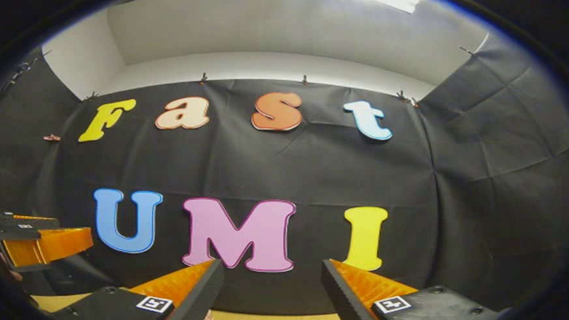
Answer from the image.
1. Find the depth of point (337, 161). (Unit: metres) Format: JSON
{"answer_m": 0.678}
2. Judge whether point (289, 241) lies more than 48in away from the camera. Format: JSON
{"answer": false}
